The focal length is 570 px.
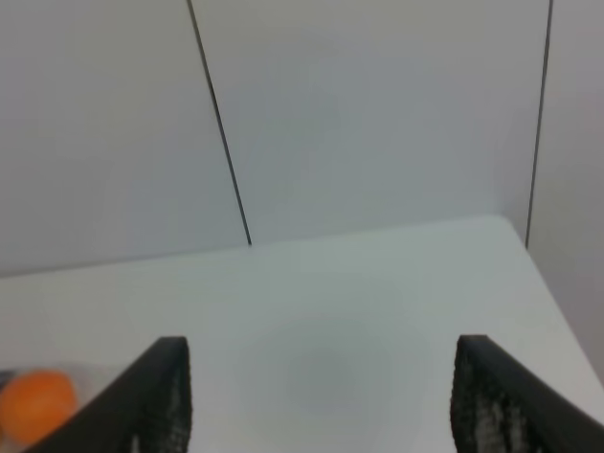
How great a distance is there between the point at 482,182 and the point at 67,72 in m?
0.529

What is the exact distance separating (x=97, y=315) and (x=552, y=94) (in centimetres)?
62.9

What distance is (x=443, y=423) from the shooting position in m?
0.567

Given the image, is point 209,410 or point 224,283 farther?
point 224,283

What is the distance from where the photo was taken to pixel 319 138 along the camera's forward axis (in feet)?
2.333

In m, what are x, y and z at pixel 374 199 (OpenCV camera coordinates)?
(0.099, -0.036, 0.781)

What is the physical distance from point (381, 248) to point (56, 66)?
46.0 cm

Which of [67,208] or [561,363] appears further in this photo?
[67,208]

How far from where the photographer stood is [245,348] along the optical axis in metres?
0.677

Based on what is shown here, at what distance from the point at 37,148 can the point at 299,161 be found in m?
0.320

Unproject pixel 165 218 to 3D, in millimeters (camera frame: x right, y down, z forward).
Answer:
(-186, -10, 782)

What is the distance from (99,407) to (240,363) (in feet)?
1.920

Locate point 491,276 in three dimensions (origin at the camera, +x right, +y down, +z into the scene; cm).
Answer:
(23.7, 6.2, 72.6)

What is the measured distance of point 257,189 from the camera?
75.8cm

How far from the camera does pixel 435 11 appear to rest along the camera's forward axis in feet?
2.011

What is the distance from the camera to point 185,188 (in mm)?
755

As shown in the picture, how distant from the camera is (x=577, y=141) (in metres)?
0.740

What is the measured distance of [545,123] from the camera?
2.362 feet

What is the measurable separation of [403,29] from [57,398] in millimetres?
526

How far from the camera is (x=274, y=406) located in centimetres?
60.7
